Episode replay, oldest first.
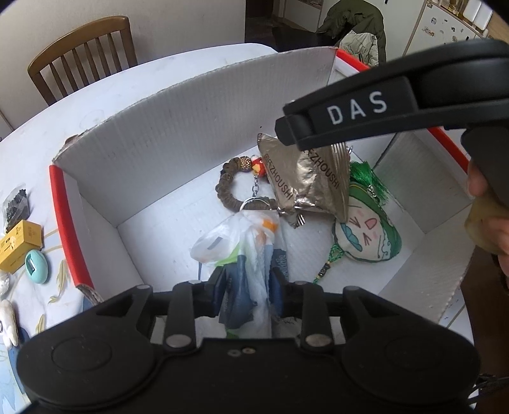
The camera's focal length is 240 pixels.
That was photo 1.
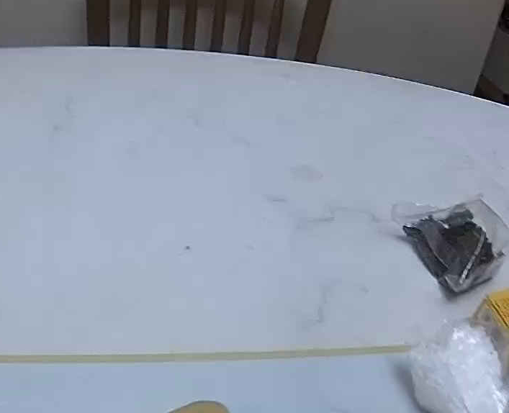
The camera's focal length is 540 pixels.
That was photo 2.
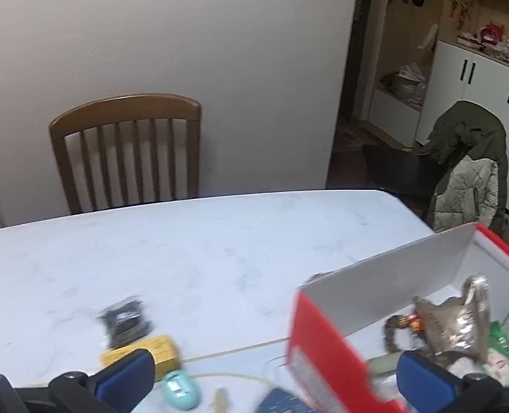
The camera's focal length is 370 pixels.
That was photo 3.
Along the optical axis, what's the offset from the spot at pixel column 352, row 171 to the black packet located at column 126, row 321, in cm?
-210.0 cm.
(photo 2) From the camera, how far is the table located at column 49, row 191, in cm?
26.7 cm.
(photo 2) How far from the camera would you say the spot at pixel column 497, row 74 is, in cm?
278.2 cm.
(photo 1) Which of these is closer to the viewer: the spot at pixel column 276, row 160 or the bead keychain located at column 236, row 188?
The spot at pixel column 276, row 160.
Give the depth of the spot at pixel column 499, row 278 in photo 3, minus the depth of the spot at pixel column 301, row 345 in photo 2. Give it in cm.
16.7 cm.
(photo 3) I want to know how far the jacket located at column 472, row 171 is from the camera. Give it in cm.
120.5 cm.
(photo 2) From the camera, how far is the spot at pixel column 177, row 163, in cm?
30.9 cm.
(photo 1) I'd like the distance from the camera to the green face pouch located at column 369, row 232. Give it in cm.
17.6 cm.
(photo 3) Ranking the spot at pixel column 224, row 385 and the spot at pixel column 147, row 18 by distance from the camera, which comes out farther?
The spot at pixel column 147, row 18.
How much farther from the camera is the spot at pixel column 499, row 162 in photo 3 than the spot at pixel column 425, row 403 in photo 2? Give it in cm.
93.6 cm.
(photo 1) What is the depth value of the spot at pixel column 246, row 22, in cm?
202.6 cm.
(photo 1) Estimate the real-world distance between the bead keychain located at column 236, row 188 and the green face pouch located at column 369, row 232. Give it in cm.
12.9 cm.
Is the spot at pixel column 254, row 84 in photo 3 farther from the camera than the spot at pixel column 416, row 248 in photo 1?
Yep.
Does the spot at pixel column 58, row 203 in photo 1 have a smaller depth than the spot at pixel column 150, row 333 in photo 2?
Yep.
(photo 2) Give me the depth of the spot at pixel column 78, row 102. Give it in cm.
34.5 cm.
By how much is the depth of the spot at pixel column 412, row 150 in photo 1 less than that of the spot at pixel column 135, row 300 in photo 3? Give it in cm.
21.8 cm.
